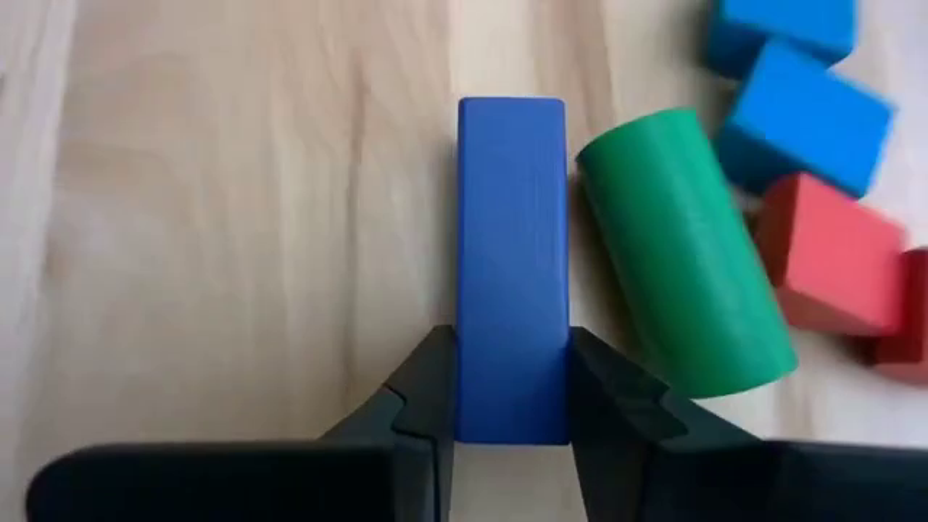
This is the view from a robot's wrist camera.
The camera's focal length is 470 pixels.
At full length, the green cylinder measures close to 6.0 cm.
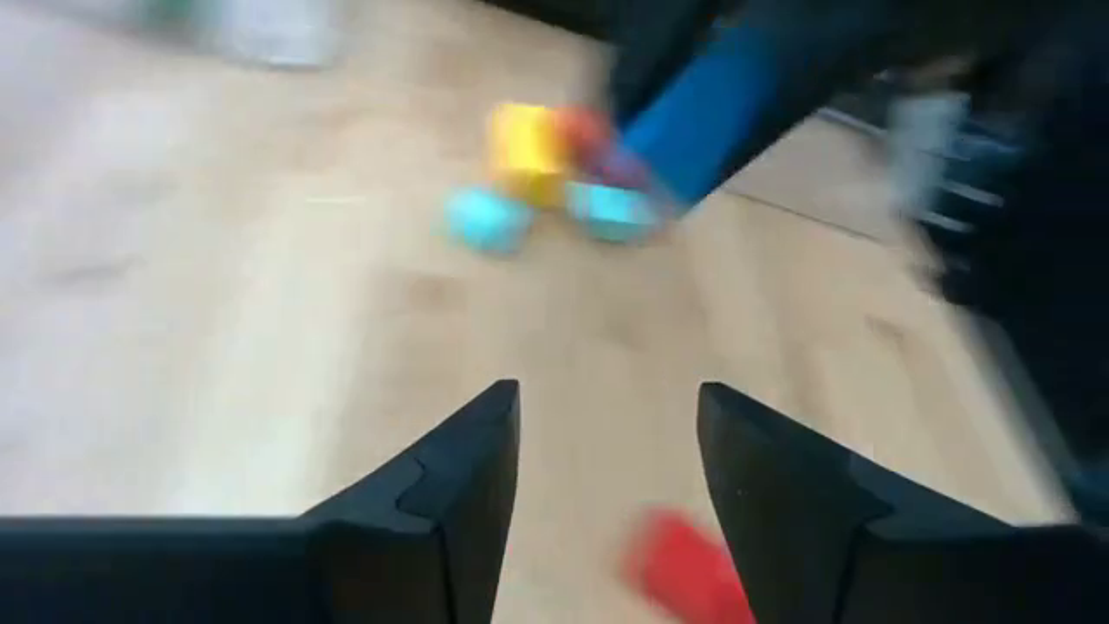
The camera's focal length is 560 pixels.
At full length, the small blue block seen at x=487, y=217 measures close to 4.5 cm.
